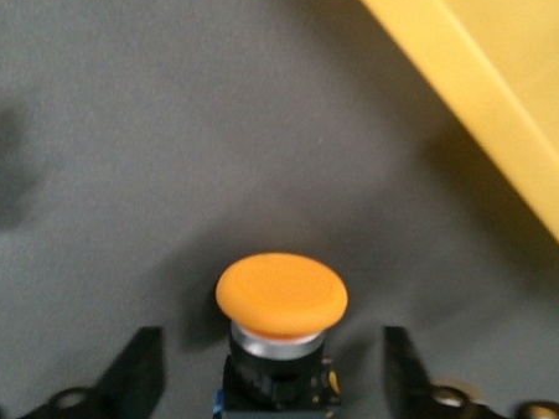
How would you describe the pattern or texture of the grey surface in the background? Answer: It is plain and matte, with no printed pattern, only some soft dark shadows.
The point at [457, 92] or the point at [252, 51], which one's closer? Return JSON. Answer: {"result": "point at [457, 92]"}
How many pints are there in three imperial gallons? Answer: There are 24 pints in three imperial gallons.
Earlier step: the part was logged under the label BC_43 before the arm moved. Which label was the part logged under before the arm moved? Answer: The part was logged under the label BC_43.
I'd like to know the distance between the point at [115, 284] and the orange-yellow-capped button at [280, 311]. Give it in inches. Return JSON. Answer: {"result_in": 2.4}
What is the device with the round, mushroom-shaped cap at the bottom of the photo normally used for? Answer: It is a push button, normally pressed to operate a switch that controls a machine or circuit.
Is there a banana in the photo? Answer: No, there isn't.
